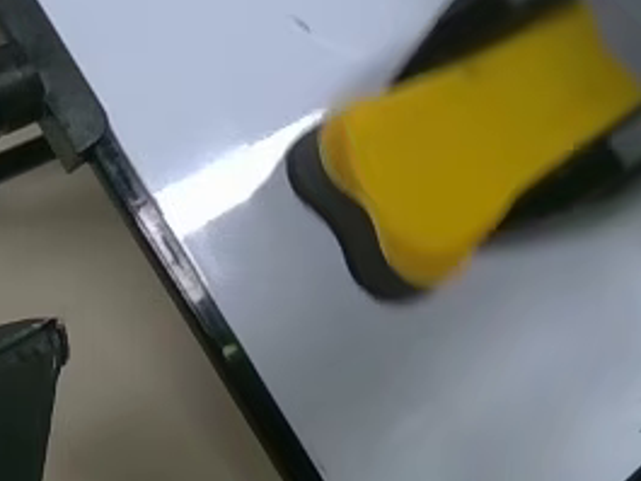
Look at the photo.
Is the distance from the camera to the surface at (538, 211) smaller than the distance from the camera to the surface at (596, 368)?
Yes.
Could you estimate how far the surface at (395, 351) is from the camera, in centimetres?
17.9 centimetres.
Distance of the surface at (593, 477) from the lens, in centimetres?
18.7 centimetres.
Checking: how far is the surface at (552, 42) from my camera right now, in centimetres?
17.7 centimetres.
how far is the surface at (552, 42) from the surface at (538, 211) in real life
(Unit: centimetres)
3.4 centimetres.
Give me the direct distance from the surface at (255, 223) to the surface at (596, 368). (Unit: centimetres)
7.7 centimetres.
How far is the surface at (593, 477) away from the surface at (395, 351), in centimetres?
4.8 centimetres.
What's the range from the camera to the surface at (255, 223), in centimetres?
17.5 centimetres.
